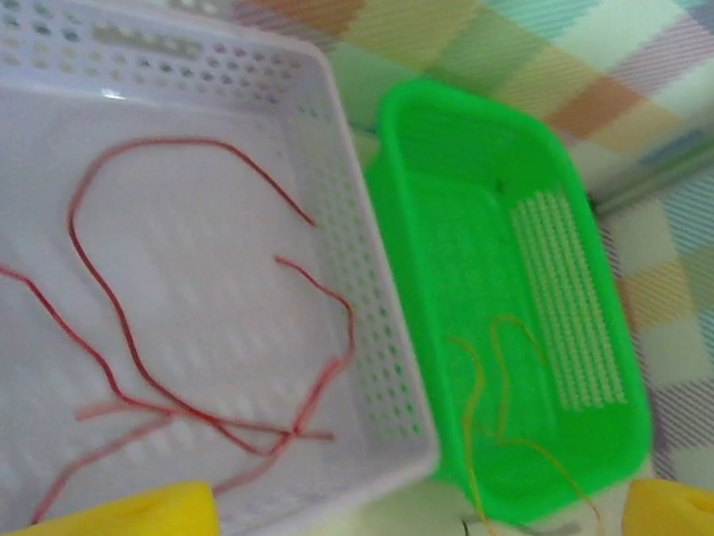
What's the distance from the claw tips to the white basket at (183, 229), in centimetres? Round it. Reply in plain English.
Distance from the fingertips to the white basket: 35 cm.
